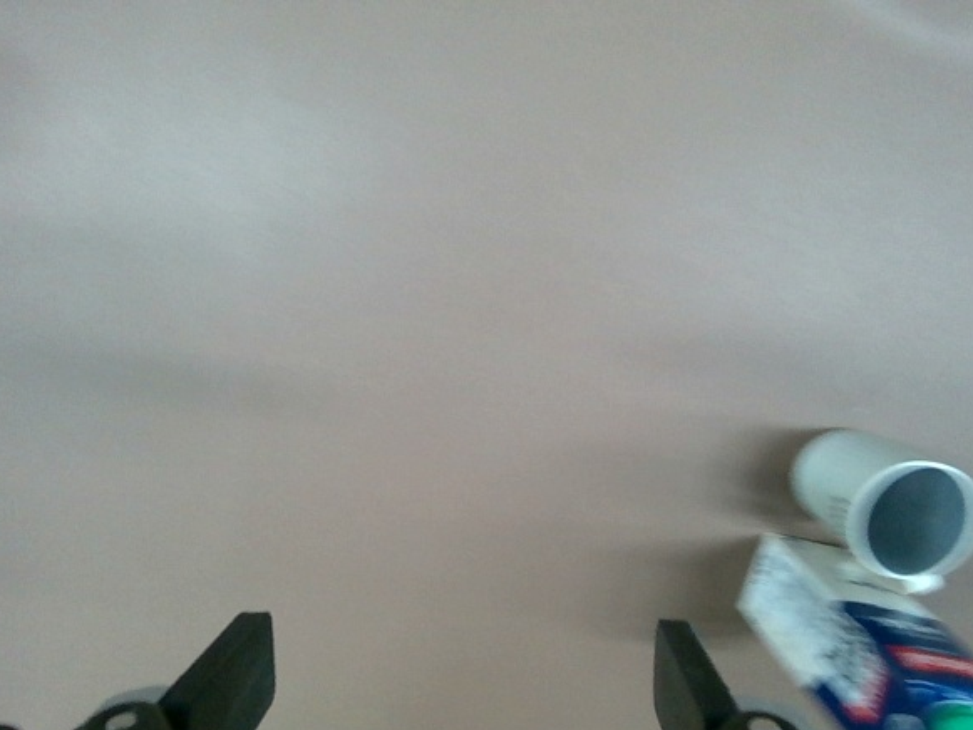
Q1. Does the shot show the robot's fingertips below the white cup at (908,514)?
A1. Yes.

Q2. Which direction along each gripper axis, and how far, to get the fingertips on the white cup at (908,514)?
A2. Right: 30.4cm, then down: 4.2cm, then forward: 30.5cm.

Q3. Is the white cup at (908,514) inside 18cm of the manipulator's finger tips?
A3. No.

